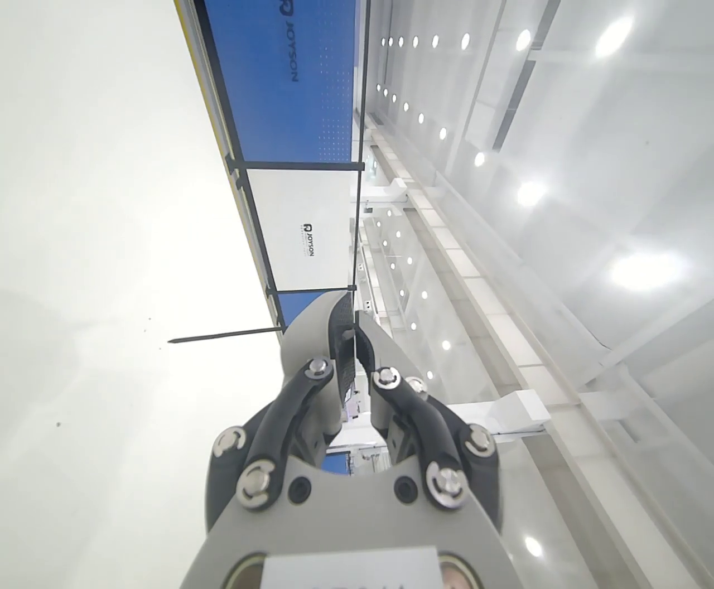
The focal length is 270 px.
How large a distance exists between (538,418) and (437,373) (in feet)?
6.92

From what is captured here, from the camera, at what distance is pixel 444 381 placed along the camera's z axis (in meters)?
5.47

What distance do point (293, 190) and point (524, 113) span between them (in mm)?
4746

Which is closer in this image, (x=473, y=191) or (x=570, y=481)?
(x=570, y=481)

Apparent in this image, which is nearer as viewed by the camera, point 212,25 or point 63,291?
point 63,291

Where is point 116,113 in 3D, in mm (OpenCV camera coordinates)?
(-178, -147, 183)

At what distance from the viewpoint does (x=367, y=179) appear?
851.7 cm

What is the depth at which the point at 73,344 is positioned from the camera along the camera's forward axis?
5.71 inches

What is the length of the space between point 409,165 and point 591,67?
521.1cm

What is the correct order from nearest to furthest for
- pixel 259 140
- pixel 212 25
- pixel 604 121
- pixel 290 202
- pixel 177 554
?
pixel 177 554, pixel 212 25, pixel 259 140, pixel 290 202, pixel 604 121

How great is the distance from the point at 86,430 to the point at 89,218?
13.3 cm

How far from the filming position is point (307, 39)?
1.57m

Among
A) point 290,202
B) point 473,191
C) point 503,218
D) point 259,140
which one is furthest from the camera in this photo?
point 473,191

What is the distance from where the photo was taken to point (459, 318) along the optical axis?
17.305ft

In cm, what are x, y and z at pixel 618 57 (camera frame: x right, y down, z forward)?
(309.1, -300.9, 278.6)

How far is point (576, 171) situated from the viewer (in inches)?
143.36

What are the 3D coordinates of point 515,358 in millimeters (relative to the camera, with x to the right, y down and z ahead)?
(2760, 819, 4322)

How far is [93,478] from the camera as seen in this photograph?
15.2 centimetres

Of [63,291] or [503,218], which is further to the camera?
[503,218]

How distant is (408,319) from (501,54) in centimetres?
548.9

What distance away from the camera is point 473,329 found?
16.892 feet

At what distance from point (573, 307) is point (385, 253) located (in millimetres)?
4880

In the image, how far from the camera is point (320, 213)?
230.0 centimetres
